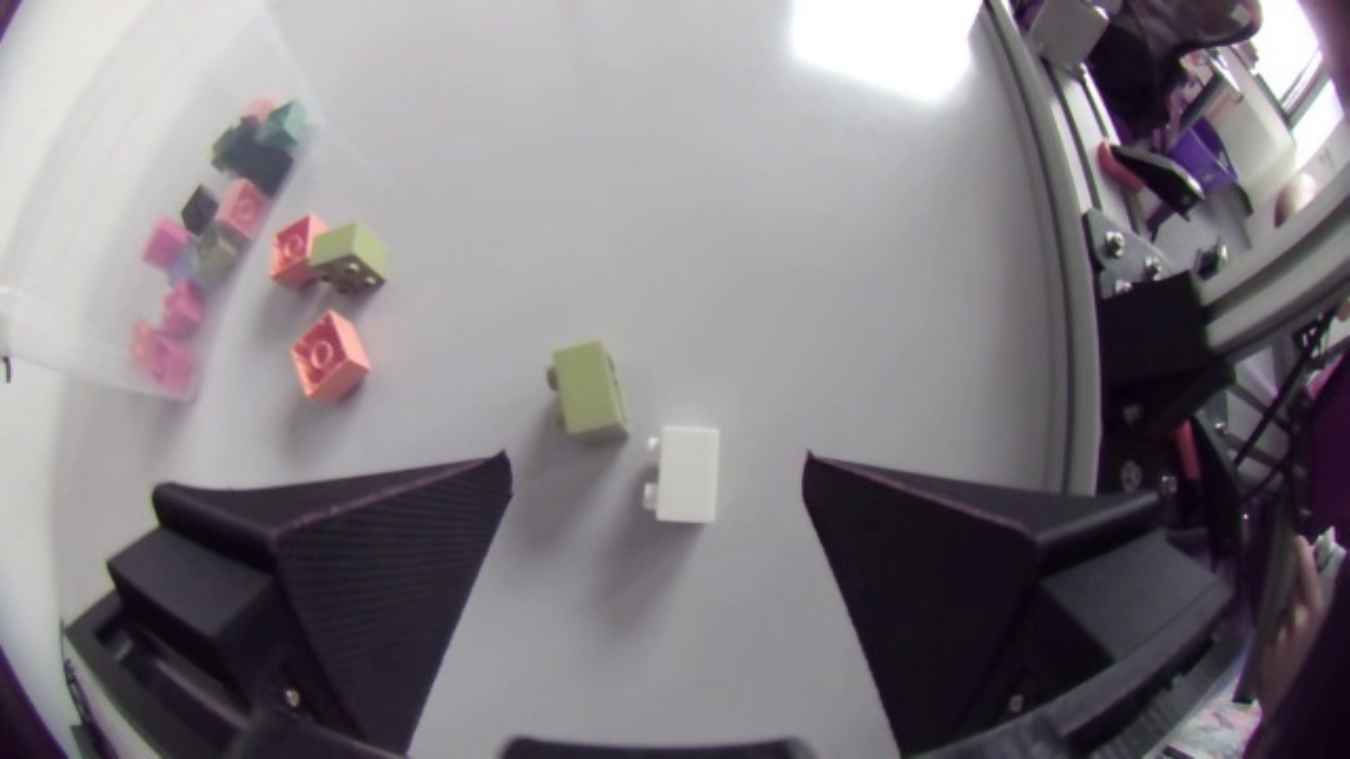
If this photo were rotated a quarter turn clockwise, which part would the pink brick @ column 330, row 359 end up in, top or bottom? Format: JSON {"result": "top"}
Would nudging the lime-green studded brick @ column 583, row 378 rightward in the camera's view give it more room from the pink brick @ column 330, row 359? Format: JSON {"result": "yes"}
